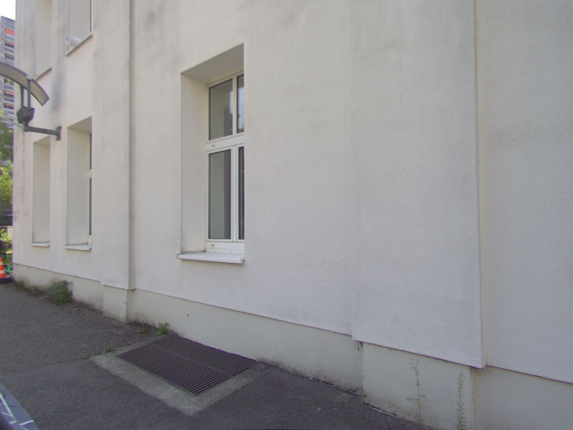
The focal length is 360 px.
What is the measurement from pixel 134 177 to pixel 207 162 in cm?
121

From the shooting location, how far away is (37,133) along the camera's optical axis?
25.8ft

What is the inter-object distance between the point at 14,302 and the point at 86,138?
3.66 m

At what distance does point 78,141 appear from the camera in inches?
276

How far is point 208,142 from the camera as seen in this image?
467cm

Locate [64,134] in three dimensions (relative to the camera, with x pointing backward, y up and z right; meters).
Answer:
(-6.81, 1.50, -4.28)

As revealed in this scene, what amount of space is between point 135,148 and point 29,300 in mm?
4822

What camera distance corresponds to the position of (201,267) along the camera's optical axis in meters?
4.60

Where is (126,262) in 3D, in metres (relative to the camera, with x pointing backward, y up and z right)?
(-5.00, -0.66, -2.25)

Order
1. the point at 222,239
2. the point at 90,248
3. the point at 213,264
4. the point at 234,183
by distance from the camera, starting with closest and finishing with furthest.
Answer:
1. the point at 234,183
2. the point at 213,264
3. the point at 222,239
4. the point at 90,248

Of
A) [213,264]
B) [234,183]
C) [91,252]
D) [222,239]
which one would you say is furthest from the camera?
[91,252]

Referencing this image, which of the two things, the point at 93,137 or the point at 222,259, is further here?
the point at 93,137

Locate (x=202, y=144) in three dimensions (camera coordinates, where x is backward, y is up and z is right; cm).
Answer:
(-468, 90, -111)

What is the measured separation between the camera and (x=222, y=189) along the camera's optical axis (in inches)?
197

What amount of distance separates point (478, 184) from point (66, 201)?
7050 mm

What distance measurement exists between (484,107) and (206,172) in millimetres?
3374

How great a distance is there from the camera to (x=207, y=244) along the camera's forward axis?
4.66 metres

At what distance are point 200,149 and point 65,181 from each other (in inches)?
150

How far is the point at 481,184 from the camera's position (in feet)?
7.43

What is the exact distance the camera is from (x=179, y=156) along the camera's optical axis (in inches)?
174

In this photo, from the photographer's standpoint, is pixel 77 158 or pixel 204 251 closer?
pixel 204 251

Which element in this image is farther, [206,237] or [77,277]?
[77,277]

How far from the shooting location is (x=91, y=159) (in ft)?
19.7
